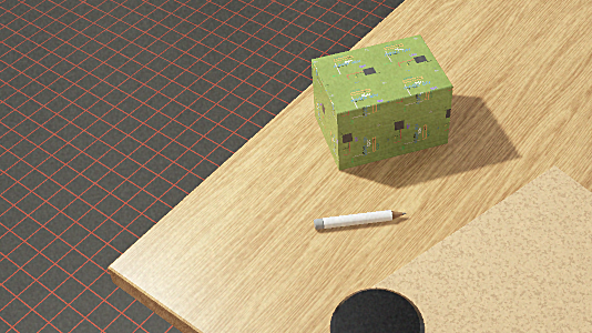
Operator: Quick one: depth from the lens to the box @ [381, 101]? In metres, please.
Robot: 0.86 m.
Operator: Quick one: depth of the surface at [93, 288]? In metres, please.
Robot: 1.63 m.
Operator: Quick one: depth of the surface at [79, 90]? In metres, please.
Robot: 2.03 m.
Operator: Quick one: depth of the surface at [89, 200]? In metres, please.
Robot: 1.78 m.
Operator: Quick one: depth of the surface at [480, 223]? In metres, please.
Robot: 0.78 m.
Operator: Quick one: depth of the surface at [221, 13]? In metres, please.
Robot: 2.21 m.
